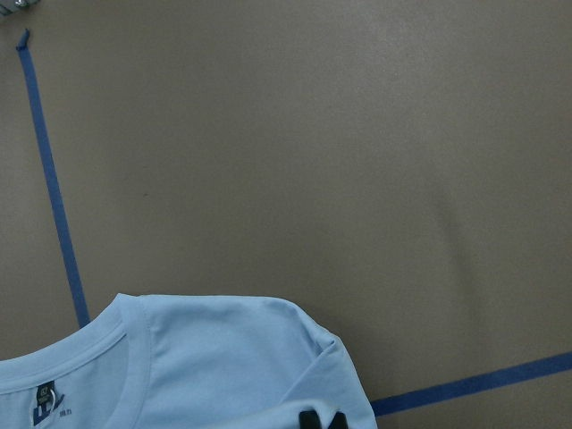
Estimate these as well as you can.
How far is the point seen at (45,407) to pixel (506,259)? Approximately 0.344 m
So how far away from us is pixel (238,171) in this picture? Approximately 0.301 m
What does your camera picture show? It shows part of a light blue garment lying on a brownish-grey surface marked with blue tape.
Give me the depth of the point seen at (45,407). Approximately 0.309 m
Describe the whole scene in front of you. A light blue garment, which looks like a shirt, lies across the lower left of a plain brownish-grey surface. Strips of blue tape run along the surface on the left and at the lower right. Small dark shapes poke in at the bottom edge, and a bit of a greyish object shows at the top left corner.
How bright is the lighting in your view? Fairly dim
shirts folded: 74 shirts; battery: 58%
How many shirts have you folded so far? 74 shirts
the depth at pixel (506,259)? Approximately 0.260 m
